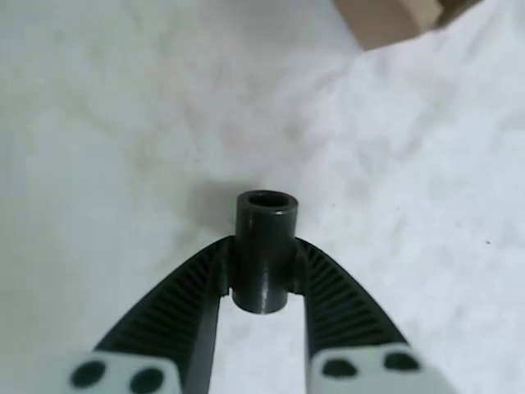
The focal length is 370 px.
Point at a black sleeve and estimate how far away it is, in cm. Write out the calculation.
Position in the image: (264, 247)
Edge pixels: (260, 314), (269, 190)
Size in pixels = √((269 − 260)² + (314 − 190)²) = 124 px
Real size ≈ 3.9 cm
Distance from the camera = focal length × real size / size in pixels = 370 × 3.9 / 124 = 11.6 cm
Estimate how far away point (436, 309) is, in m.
0.14
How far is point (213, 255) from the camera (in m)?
0.11
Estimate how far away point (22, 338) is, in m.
0.14
